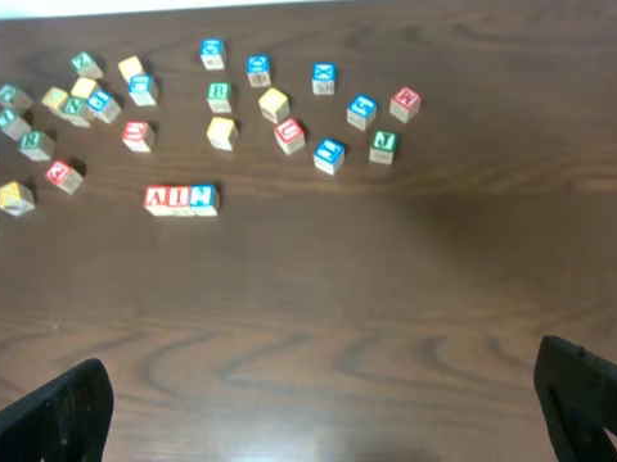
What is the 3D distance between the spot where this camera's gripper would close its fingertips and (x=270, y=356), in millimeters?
409

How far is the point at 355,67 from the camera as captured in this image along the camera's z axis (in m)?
0.62

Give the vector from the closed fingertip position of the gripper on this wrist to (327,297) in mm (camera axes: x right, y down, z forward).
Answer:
(23, 45, 410)

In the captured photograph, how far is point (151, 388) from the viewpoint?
485 millimetres

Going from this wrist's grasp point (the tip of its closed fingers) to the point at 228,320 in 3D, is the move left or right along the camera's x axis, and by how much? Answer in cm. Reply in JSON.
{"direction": "left", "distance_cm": 9.7}

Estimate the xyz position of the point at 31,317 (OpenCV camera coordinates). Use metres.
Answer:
(-0.352, 0.110, 0.527)

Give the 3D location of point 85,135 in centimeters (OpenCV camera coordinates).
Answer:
(-33.2, -14.3, 61.8)

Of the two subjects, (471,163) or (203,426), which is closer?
(203,426)

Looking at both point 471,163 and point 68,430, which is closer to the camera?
point 68,430

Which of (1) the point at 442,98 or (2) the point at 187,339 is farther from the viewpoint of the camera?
(1) the point at 442,98

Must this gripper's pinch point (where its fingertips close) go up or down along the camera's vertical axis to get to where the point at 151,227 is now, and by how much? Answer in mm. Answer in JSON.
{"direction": "up", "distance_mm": 39}

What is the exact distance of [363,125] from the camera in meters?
0.57

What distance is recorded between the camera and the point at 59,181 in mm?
558

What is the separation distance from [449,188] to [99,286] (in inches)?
18.47

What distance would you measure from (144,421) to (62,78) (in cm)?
53.9

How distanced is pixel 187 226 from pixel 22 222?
0.780 feet

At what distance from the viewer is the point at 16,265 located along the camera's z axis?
1.817 feet

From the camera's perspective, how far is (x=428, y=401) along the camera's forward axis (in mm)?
456

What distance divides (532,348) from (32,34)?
2.923ft

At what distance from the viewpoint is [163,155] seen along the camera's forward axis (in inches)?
23.39

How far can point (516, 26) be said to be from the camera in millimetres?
625

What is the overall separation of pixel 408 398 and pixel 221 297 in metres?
0.25

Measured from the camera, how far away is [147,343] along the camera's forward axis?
504 millimetres

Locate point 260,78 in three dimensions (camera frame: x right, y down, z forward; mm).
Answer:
(-70, -222, 605)

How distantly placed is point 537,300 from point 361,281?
0.20m

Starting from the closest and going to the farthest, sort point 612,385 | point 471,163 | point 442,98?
point 612,385 < point 471,163 < point 442,98

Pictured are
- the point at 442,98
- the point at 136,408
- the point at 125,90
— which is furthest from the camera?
the point at 125,90
